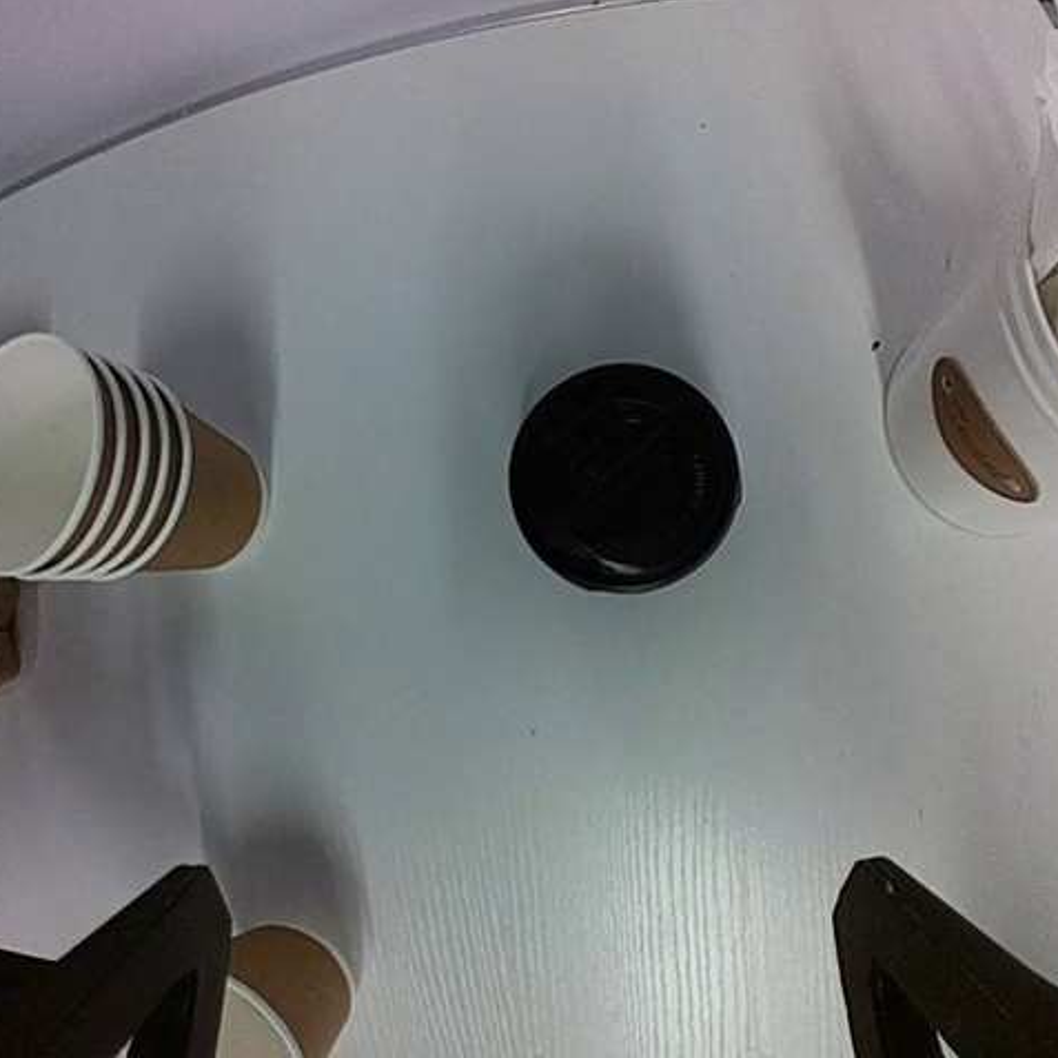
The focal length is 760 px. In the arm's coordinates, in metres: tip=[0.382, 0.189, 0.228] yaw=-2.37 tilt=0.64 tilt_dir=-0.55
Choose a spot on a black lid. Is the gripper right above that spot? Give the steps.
Black lid: pixel (624, 471)
Going straight down, the gripper lands at: (630, 732)
Offset right in the picture ≈ 0.003 m
Offset up in the picture ≈ 0.103 m
Picture right, in the arm's axes = (cos(yaw), sin(yaw)) = (cos(-2.37), sin(-2.37)) = (-0.717, -0.697)
Picture up, in the arm's axes = (-sin(yaw), cos(yaw)) = (0.697, -0.717)
Move = offset right · picture right + offset up · picture up = 0.003 · (-0.717, -0.697) + 0.103 · (0.697, -0.717) = (0.070, -0.076) m
Goal = tip + move = (0.382, 0.189) + (0.070, -0.076) = (0.452, 0.113) m
Distance to move = √(0.070² + (-0.076)²) = 0.103 m
Lined up (within 0.02 m)? 0.103 ≥ 0.02, so no
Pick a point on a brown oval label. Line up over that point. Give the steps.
Brown oval label: pixel (979, 446)
Going straight down, the gripper lands at: (630, 732)
Offset right in the picture ≈ 0.129 m
Offset up in the picture ≈ 0.098 m
Picture right, in the arm's axes = (cos(yaw), sin(yaw)) = (cos(-2.37), sin(-2.37)) = (-0.717, -0.697)
Picture up, in the arm's axes = (-sin(yaw), cos(yaw)) = (0.697, -0.717)
Move = offset right · picture right + offset up · picture up = 0.129 · (-0.717, -0.697) + 0.098 · (0.697, -0.717) = (-0.024, -0.160) m
Goal = tip + move = (0.382, 0.189) + (-0.024, -0.160) = (0.358, 0.029) m
Distance to move = √((-0.024)² + (-0.160)²) = 0.162 m
Lined up before moving (within 0.02 m)? 0.162 ≥ 0.02, so no
